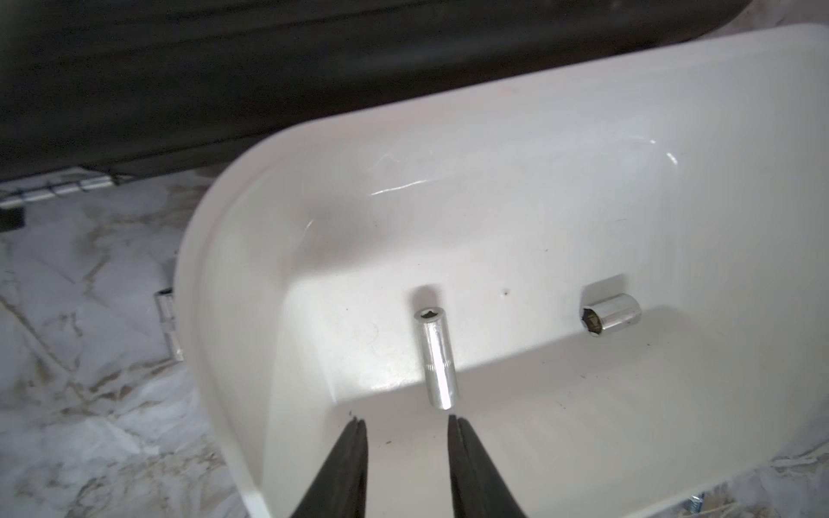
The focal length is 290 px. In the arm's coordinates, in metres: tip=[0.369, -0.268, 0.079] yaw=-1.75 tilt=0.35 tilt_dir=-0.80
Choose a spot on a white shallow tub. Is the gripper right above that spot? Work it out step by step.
White shallow tub: at (514, 198)
Where the gripper would land: (386, 347)
Error right in the picture ≈ 0.066 m
Error up in the picture ≈ 0.072 m
Picture right, in the arm's axes = (cos(yaw), sin(yaw)) = (cos(-1.75), sin(-1.75)) = (-0.178, -0.984)
Picture up, in the arm's axes = (-sin(yaw), cos(yaw)) = (0.984, -0.178)
Move = error right × picture right + error up × picture up = 0.066 × (-0.178, -0.984) + 0.072 × (0.984, -0.178) = (0.059, -0.078) m
New position = tip + move = (0.369, -0.268) + (0.059, -0.078) = (0.428, -0.346) m
Length of the move = √(0.059² + (-0.078)²) = 0.098 m
Lined up (within 0.02 m)? 0.098 ≥ 0.02, so no
